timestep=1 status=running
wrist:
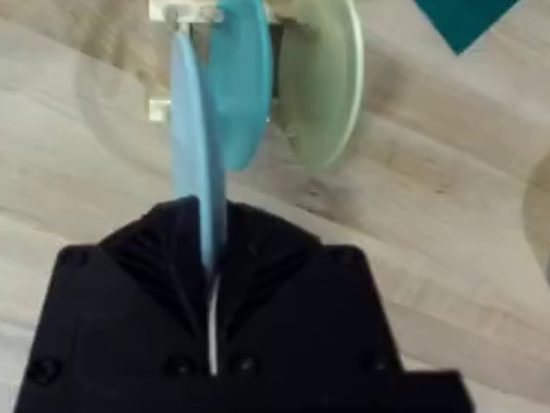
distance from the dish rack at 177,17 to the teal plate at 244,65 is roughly 8.2 centimetres
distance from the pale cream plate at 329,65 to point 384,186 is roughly 15.2 centimetres
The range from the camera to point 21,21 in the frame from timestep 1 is 34.4 centimetres.
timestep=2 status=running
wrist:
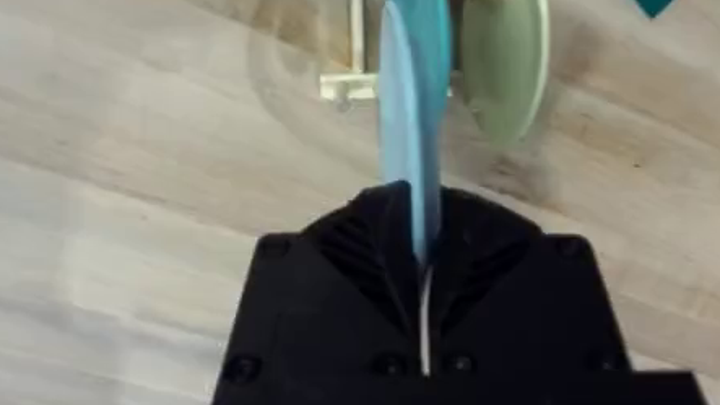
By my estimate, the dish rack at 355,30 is 36.9 centimetres from the camera.
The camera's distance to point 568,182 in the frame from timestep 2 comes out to 42.7 centimetres.
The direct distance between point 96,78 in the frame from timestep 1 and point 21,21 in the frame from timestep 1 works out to 6.1 centimetres.
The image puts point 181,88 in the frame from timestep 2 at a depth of 39.0 centimetres.
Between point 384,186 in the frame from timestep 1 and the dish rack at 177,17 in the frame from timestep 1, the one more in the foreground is the dish rack at 177,17 in the frame from timestep 1.
